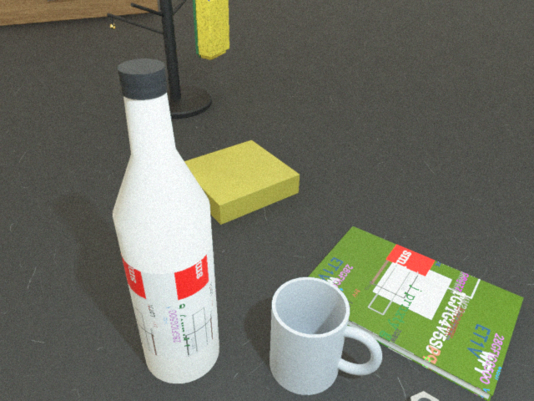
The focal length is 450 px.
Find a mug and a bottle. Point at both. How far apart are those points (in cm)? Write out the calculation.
Mug: at (314, 353), depth ≈ 39.3 cm
Bottle: at (164, 236), depth ≈ 32.9 cm
Offset across the image ≈ 15.9 cm
Depth offset = 39.3 - 32.9 = 6.4 cm
Distance = sqrt(offset across the image^2 + depth offset^2) = sqrt(15.9^2 + 6.4^2) = 17.1 cm
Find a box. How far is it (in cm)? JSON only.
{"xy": [242, 180], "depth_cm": 66.7}
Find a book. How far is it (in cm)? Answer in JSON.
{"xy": [424, 309], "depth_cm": 50.5}
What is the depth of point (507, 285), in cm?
55.3
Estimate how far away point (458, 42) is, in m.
1.380
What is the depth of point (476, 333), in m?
0.479
